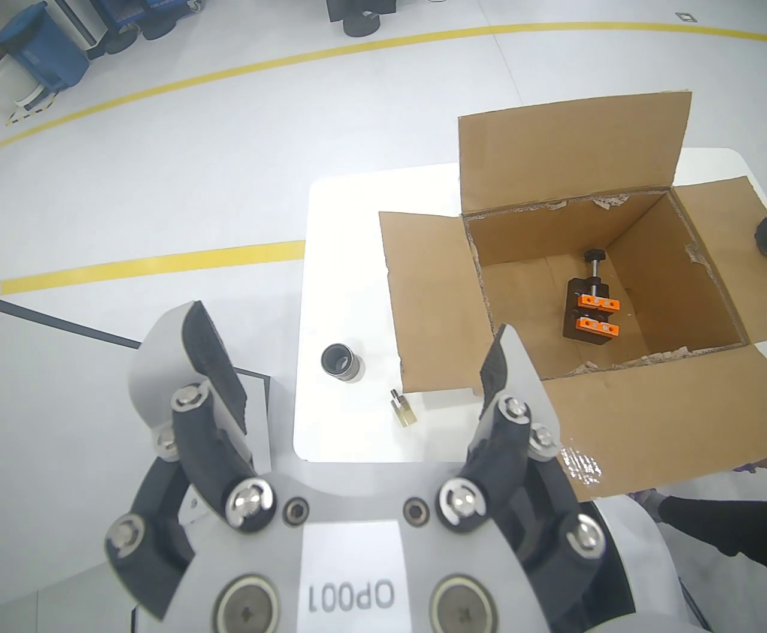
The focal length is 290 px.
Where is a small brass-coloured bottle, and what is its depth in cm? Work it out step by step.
Location: (400, 405)
Endpoints: (393, 390), (410, 424)
Apparent span = sqrt((410 - 393)^2 + (424 - 390)^2) = 38 px
Actual span: about 6.2 cm
Distance from the camera = focal length * actual span / apparent span = 290 * 6.2 / 38 = 47.3 cm
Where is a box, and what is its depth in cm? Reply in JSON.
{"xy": [667, 403], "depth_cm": 28.0}
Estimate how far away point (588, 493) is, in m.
0.249
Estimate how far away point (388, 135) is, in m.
1.505
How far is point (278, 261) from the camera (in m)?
1.310
